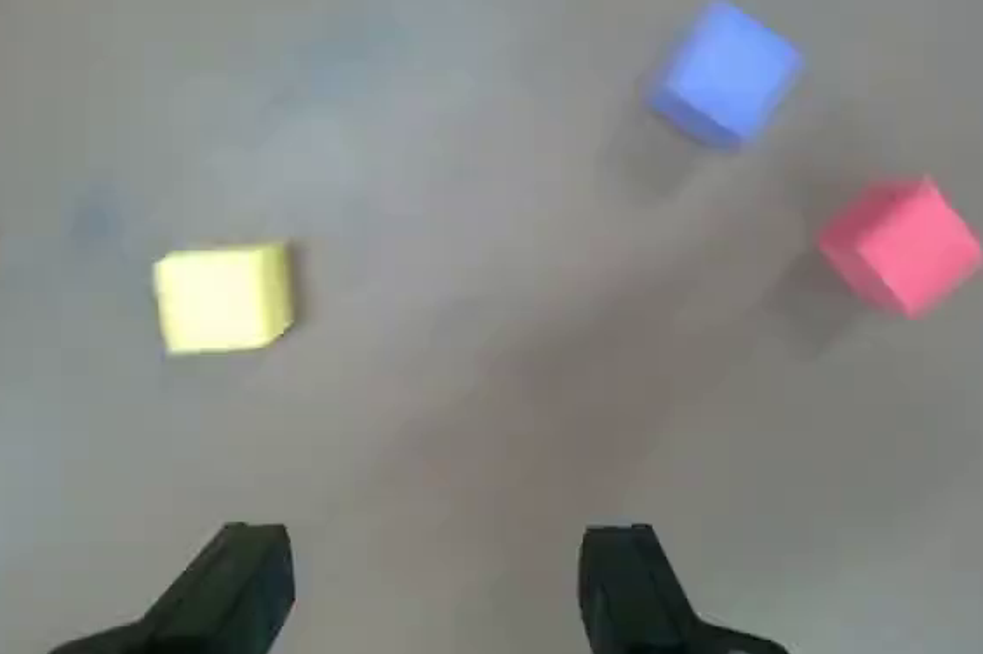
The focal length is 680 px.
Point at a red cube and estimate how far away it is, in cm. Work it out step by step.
Pixel: (902, 246)
Edges: (861, 197), (943, 296)
Apparent span = sqrt((943 - 861)^2 + (296 - 197)^2) = 129 px
Real span: about 8.5 cm
Distance = focal length * real span / apparent span = 680 * 8.5 / 129 = 44.8 cm
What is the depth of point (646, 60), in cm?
45.2
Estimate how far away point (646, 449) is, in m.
0.509
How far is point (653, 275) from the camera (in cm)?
48.1
